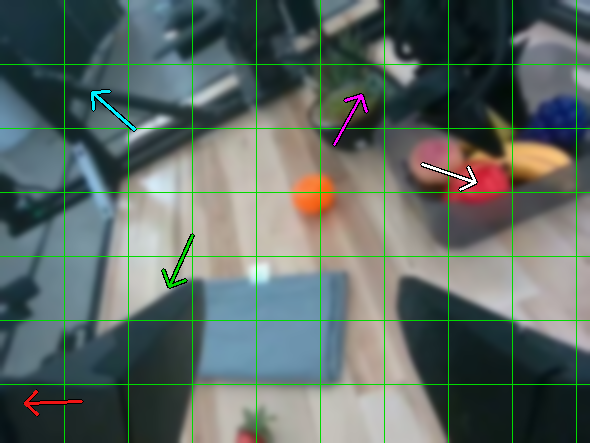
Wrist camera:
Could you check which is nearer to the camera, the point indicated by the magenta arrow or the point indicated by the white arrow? The point indicated by the white arrow
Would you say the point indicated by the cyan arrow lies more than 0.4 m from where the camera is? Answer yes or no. Yes
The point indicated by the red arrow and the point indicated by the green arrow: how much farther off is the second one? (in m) 0.493 m
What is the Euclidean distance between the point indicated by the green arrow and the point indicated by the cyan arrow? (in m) 0.374 m
